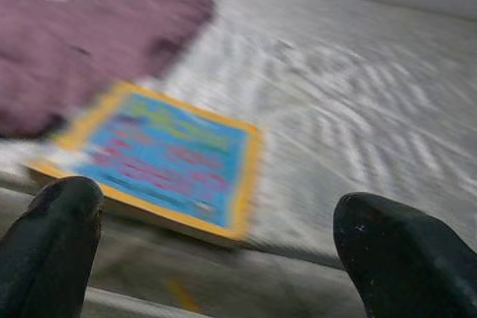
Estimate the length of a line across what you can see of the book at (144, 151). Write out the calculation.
Real span ≈ 16.5 cm
Edges: (68, 125), (254, 189)
Apparent span = √((254 − 68)² + (189 − 125)²) = 197 px
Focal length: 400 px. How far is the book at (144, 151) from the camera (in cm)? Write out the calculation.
Depth = focal length × real span ÷ apparent span = 400 × 16.5 ÷ 197 = 33.5 cm
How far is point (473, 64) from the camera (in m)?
0.829
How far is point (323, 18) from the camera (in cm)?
94.9
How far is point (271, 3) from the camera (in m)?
0.991
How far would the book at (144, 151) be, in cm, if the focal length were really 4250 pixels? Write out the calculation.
Depth = focal length × real span ÷ apparent span = 4250 × 16.5 ÷ 197 = 356.0 cm
